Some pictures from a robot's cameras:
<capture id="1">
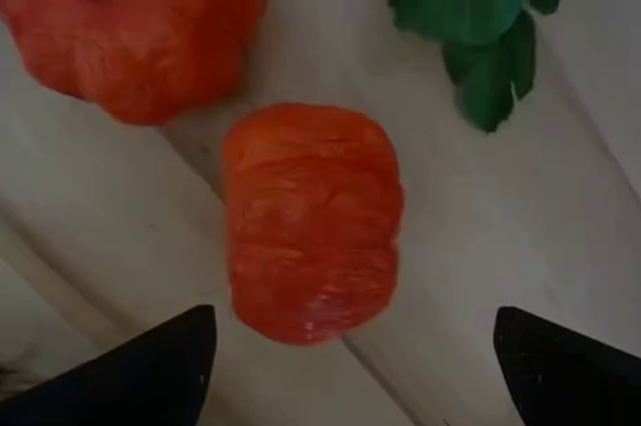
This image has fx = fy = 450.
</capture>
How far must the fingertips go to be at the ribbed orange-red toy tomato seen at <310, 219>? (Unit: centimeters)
3.3 cm.
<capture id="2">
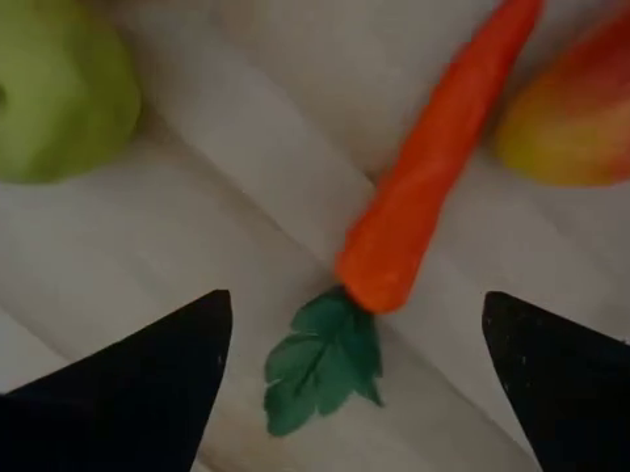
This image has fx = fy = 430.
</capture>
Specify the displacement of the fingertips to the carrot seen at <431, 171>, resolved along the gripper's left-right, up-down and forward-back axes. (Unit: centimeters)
Right: 3.2 cm; up: 2.2 cm; forward: 7.7 cm.
